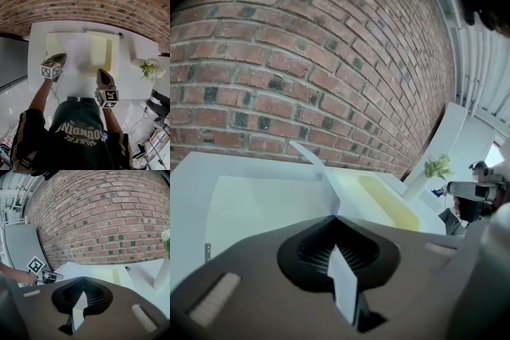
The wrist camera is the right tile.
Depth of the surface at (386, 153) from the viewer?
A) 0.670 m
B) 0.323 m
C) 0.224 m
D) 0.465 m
A
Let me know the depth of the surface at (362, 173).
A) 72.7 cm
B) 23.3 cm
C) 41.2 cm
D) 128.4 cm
C
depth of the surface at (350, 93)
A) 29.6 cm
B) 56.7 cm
A
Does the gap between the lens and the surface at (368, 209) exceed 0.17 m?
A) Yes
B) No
A
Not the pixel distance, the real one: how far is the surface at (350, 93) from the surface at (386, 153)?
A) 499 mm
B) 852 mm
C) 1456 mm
A
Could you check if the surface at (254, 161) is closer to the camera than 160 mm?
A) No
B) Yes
A
